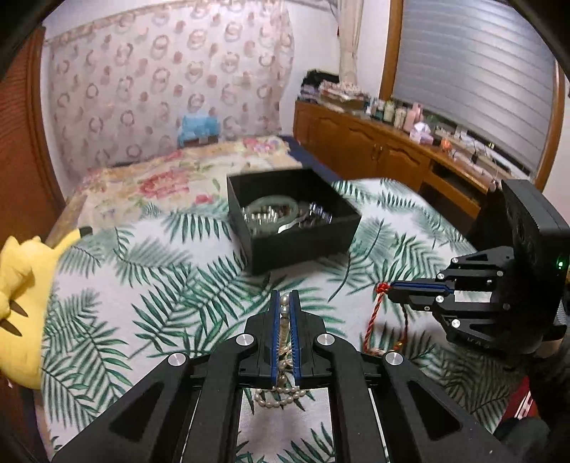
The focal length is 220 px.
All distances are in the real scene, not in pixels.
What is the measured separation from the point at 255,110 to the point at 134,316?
210.6cm

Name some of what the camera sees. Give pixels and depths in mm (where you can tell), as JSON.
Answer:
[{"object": "pale green bangle", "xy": [273, 210]}, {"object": "black box", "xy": [292, 217], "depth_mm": 265}]

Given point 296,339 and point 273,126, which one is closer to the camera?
point 296,339

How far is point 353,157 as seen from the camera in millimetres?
1547

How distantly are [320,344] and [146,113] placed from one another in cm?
208.6

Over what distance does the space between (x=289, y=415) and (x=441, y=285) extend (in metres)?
0.166

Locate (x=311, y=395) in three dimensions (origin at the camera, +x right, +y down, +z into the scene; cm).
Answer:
(2.2, 12.6, 14.8)

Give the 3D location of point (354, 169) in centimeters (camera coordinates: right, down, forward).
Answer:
(53.9, -56.8, 158.2)

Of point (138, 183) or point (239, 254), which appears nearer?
point (239, 254)

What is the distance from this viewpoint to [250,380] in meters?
0.065

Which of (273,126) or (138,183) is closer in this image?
(138,183)

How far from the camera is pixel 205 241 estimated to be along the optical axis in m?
0.263

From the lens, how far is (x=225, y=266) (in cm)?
23.9

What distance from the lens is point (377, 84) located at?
1454 mm

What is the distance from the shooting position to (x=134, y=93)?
1172mm

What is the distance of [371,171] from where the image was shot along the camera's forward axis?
143.7 cm

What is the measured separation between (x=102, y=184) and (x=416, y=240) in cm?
136.9

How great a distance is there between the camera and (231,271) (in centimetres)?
23.5
